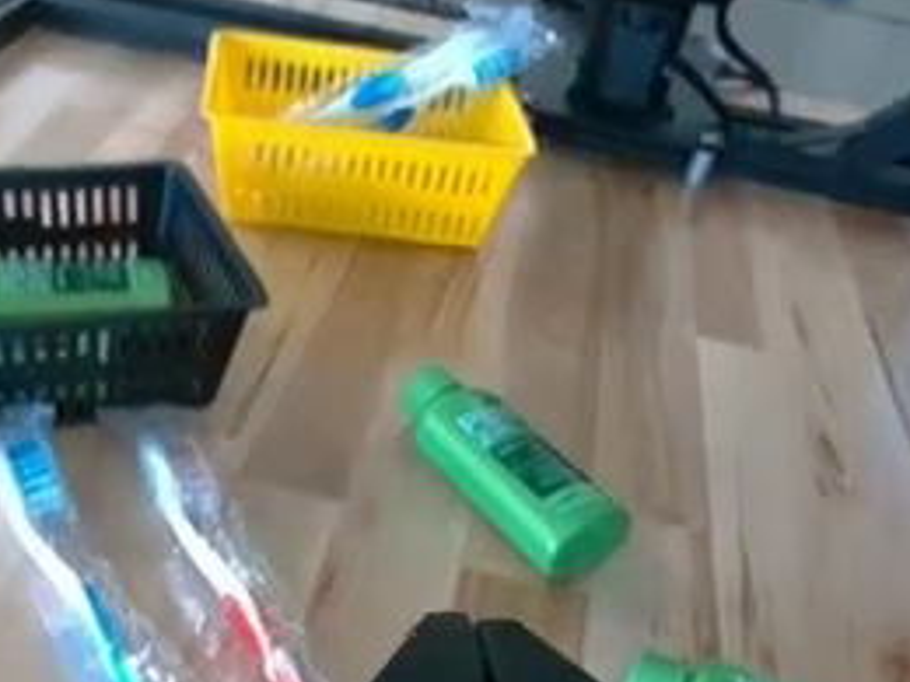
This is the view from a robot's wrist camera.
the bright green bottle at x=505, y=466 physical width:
0.032 m
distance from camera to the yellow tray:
0.523 m
